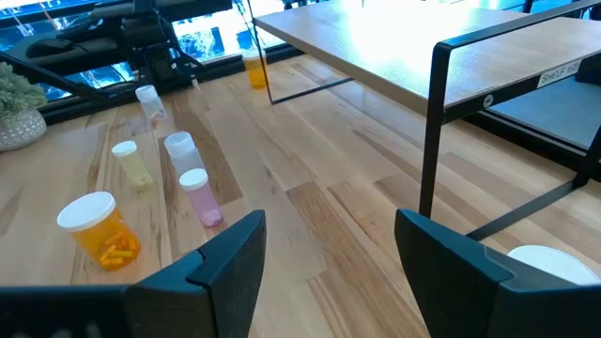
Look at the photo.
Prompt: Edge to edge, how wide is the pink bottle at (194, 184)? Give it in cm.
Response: 2.3 cm

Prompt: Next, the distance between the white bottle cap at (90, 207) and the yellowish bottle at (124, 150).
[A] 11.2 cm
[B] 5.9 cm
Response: [A]

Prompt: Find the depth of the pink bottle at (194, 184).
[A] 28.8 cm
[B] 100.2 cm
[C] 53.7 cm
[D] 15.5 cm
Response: [A]

